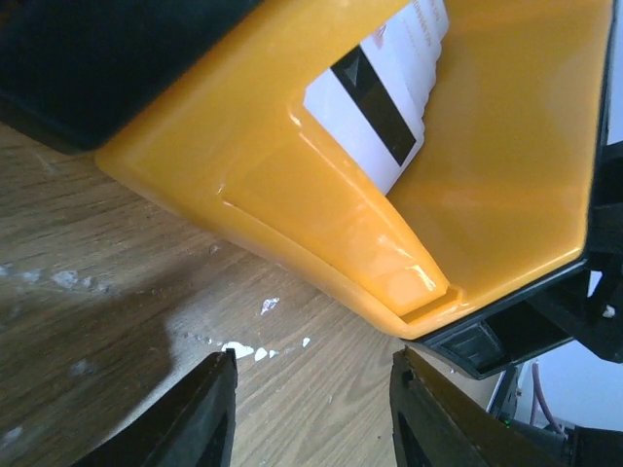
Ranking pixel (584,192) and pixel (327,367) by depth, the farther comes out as pixel (327,367).
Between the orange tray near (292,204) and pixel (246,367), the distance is 7 centimetres.
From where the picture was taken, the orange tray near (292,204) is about 7 centimetres away.
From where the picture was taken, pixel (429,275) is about 11 centimetres away.
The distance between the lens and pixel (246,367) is 12 centimetres.
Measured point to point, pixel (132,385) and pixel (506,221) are 12 centimetres apart.
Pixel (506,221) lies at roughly 13 centimetres from the camera.
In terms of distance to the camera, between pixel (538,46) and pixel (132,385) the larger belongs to pixel (538,46).
